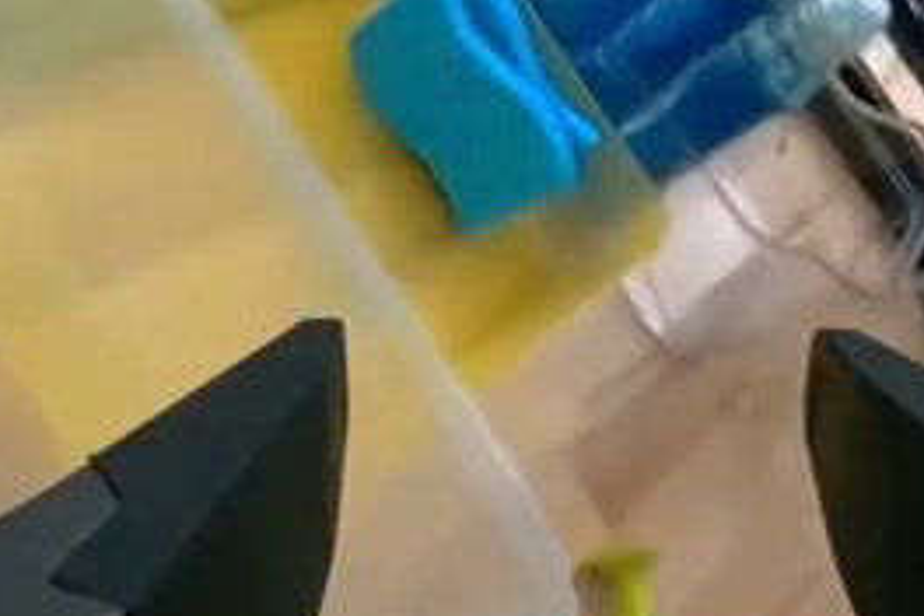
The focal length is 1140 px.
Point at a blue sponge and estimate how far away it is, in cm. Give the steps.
Position in the image: (463, 96)
Endpoints: (398, 134), (536, 51)
Size in the image = √((536 - 398)² + (134 - 51)²) = 161 px
True size ≈ 7.1 cm
Depth = focal length · true size / size in the image = 1140 · 7.1 / 161 = 50.3 cm
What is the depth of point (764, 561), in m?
0.520
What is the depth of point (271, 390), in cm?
8.9
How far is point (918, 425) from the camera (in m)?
0.085
